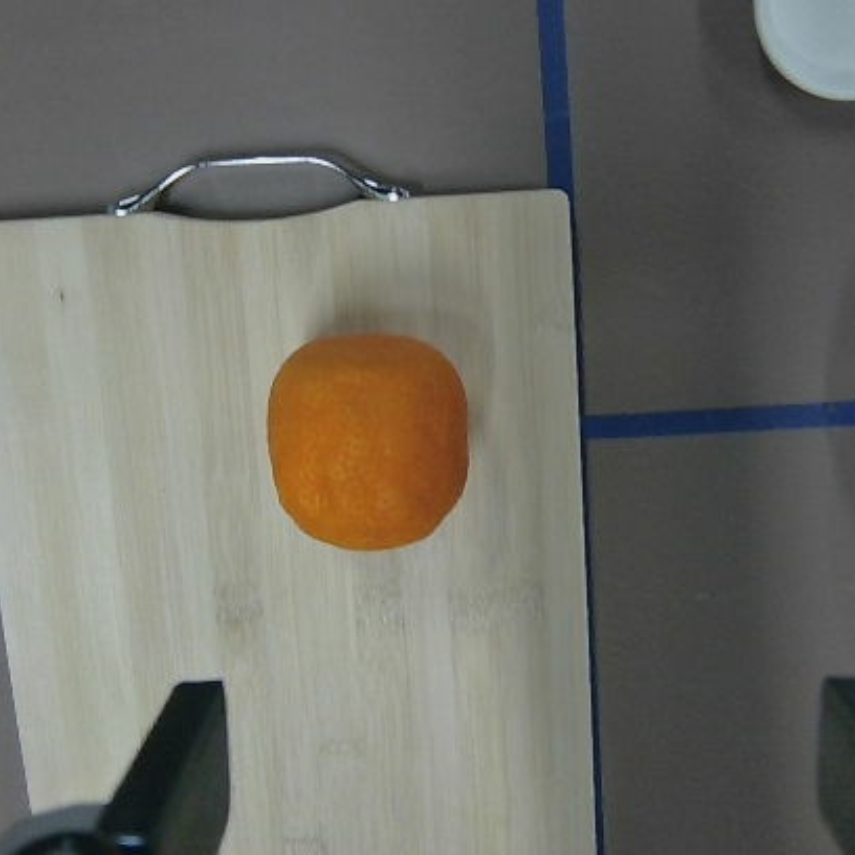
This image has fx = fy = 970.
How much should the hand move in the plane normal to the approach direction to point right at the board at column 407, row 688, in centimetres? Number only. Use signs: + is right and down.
[-2.7, 10.5]
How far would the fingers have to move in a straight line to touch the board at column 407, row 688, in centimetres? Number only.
25.2
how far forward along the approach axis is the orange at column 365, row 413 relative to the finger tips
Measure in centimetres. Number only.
15.4
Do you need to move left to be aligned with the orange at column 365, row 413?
yes
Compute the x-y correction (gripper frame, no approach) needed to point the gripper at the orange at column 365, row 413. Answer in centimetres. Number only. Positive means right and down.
[-3.7, -2.2]
